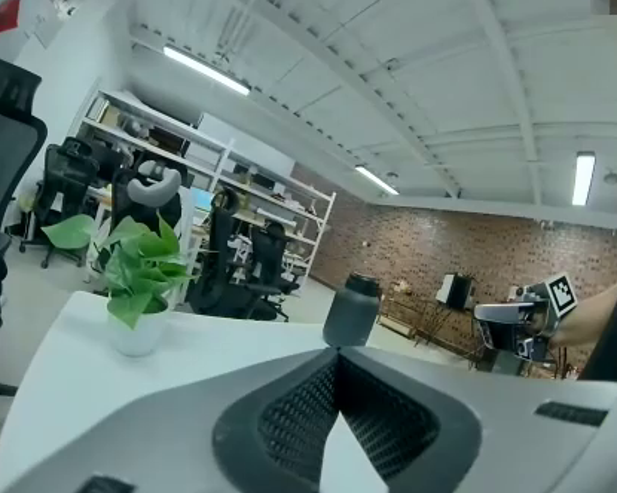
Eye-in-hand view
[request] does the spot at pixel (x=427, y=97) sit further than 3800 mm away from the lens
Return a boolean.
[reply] false
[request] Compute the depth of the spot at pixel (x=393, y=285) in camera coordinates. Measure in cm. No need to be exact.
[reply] 428 cm
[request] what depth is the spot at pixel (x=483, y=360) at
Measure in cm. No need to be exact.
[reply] 220 cm
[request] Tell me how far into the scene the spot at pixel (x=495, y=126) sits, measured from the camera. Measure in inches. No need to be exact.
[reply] 72 in
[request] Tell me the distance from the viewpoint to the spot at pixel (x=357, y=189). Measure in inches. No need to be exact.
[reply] 204 in
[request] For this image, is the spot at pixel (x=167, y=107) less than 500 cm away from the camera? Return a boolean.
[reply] true
